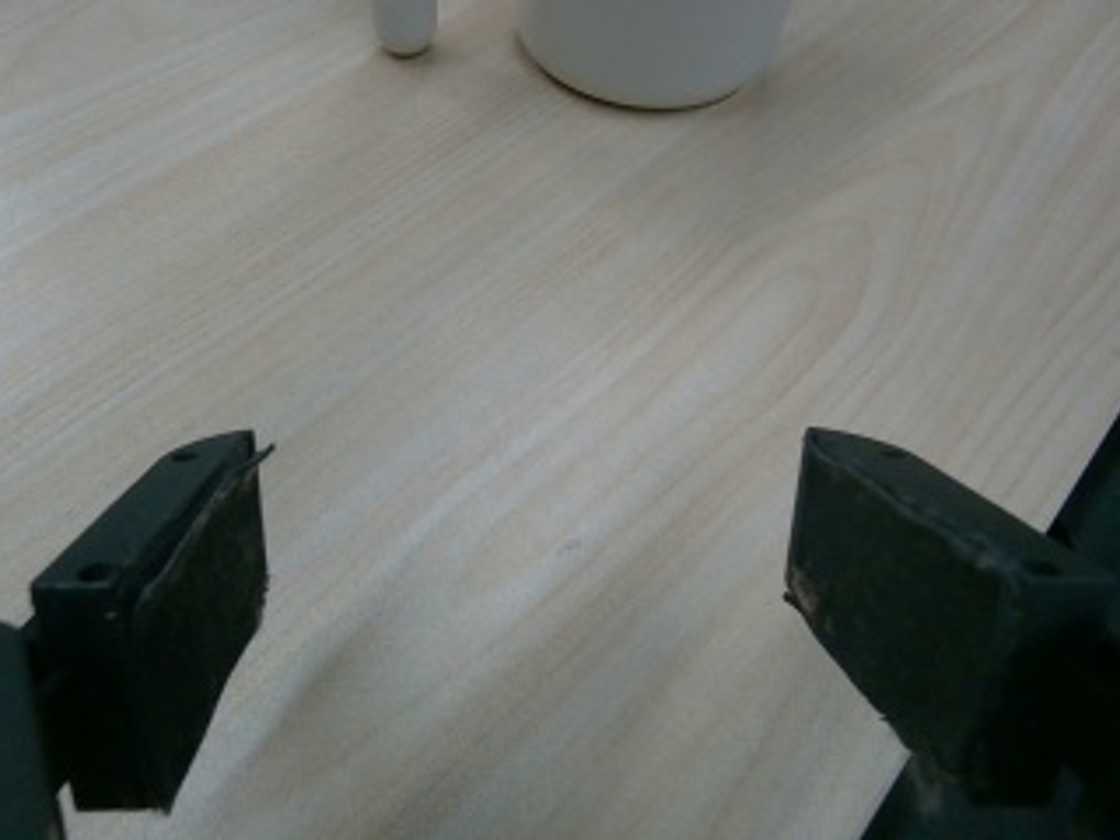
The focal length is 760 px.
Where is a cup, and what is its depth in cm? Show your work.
Location: (652, 54)
Edges: (530, 54), (771, 54)
Size in the image = 771 - 530 = 241 px
True size ≈ 6.3 cm
Depth = focal length · true size / size in the image = 760 · 6.3 / 241 = 19.9 cm
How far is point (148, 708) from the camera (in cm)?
6.6
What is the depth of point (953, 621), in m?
0.07
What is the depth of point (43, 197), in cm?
17.8
